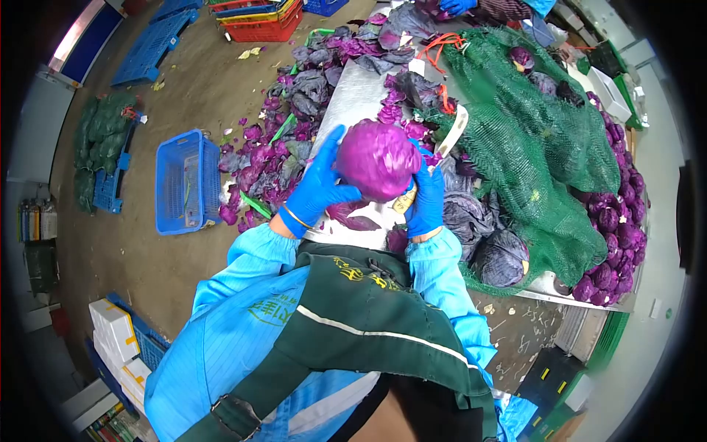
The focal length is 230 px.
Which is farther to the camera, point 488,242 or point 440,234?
point 488,242

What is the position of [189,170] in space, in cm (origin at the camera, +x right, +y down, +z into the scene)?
(-116.3, -34.7, 130.9)

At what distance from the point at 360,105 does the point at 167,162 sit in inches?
50.35

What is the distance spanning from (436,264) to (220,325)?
30.4 centimetres

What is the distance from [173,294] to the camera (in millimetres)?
1383

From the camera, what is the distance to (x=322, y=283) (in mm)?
243

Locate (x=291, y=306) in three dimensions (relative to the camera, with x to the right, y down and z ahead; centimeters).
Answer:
(-5.6, 8.4, 19.7)

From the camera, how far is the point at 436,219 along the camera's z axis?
32.8cm

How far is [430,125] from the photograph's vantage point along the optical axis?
53.9cm

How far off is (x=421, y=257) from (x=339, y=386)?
0.24 meters

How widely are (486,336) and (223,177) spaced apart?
158.7 cm

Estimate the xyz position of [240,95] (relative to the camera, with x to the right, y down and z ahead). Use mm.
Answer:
(-780, -872, 1292)

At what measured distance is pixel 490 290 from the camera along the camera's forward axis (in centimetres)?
47.4

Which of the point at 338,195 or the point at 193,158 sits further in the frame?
the point at 193,158

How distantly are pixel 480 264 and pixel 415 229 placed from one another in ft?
0.92

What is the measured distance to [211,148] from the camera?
3.838 ft

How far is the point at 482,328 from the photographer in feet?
0.95

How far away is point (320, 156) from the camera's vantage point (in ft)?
1.08

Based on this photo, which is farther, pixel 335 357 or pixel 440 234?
pixel 440 234

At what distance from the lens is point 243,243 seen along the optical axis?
308mm

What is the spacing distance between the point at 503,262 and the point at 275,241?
1.615ft

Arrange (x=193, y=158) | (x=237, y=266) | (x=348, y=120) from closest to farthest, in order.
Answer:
1. (x=237, y=266)
2. (x=348, y=120)
3. (x=193, y=158)

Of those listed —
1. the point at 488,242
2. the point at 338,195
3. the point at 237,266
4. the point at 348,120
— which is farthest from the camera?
the point at 348,120
